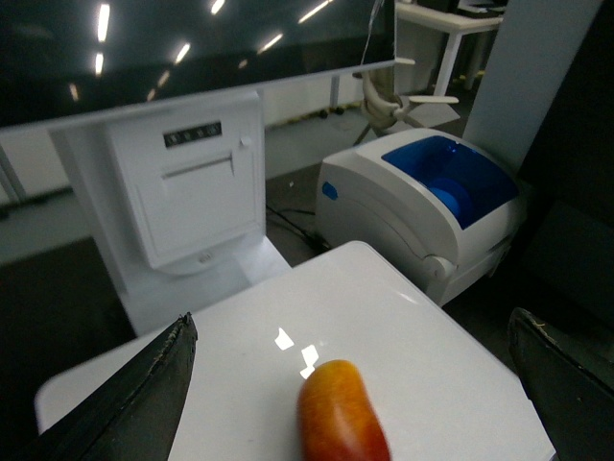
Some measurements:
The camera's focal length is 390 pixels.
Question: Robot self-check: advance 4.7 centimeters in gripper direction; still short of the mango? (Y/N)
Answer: Y

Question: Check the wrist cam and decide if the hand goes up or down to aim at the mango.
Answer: down

